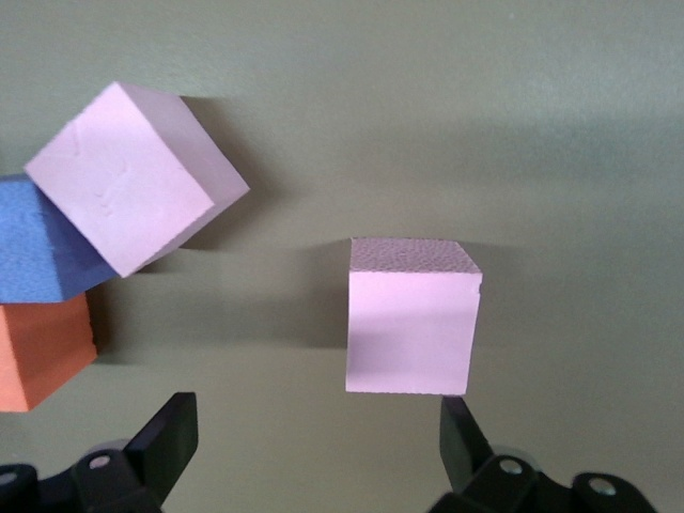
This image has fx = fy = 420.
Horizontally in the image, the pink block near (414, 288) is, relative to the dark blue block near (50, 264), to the right.
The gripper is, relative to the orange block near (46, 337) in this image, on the right.
